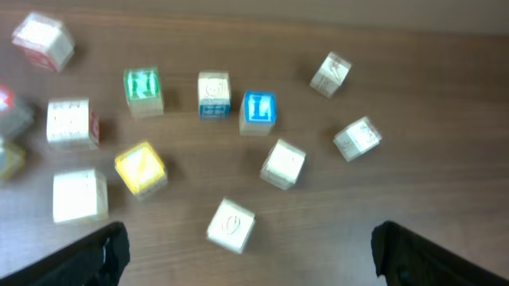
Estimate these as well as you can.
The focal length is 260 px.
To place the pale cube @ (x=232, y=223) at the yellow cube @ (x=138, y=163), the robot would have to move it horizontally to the left in the image.
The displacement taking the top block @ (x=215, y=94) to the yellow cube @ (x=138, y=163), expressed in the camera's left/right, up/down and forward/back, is 2.2 in to the left, 2.5 in down and 1.6 in back.
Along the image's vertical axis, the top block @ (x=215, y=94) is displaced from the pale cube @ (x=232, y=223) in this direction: up.
